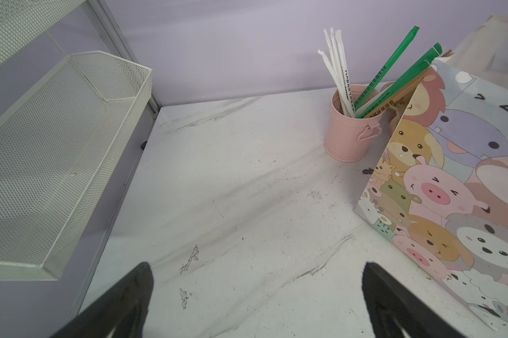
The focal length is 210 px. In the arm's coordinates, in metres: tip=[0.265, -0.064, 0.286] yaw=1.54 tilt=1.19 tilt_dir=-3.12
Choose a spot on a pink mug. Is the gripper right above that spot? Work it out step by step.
Pink mug: at (351, 132)
Spot straight below the gripper: (280, 329)
Error right in the image ≈ 0.151 m
Error up in the image ≈ 0.258 m
Image right, in the arm's axes = (cos(yaw), sin(yaw)) = (cos(1.54), sin(1.54)) = (0.031, 1.000)
Image up, in the arm's axes = (-sin(yaw), cos(yaw)) = (-1.000, 0.031)
Move = error right × image right + error up × image up = 0.151 × (0.031, 1.000) + 0.258 × (-1.000, 0.031) = (-0.253, 0.159) m
New position = tip + move = (0.265, -0.064) + (-0.253, 0.159) = (0.012, 0.095) m
Length of the move = √((-0.253)² + 0.159²) = 0.299 m
Lined up (within 0.02 m)? 0.299 ≥ 0.02, so no
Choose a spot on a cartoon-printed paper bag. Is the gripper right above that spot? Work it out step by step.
Cartoon-printed paper bag: at (463, 197)
Spot straight below the gripper: (280, 329)
Error right in the image ≈ 0.185 m
Error up in the image ≈ 0.079 m
Image right, in the arm's axes = (cos(yaw), sin(yaw)) = (cos(1.54), sin(1.54)) = (0.031, 1.000)
Image up, in the arm's axes = (-sin(yaw), cos(yaw)) = (-1.000, 0.031)
Move = error right × image right + error up × image up = 0.185 × (0.031, 1.000) + 0.079 × (-1.000, 0.031) = (-0.073, 0.187) m
New position = tip + move = (0.265, -0.064) + (-0.073, 0.187) = (0.192, 0.123) m
Length of the move = √((-0.073)² + 0.187²) = 0.201 m
Lined up (within 0.02 m)? 0.201 ≥ 0.02, so no
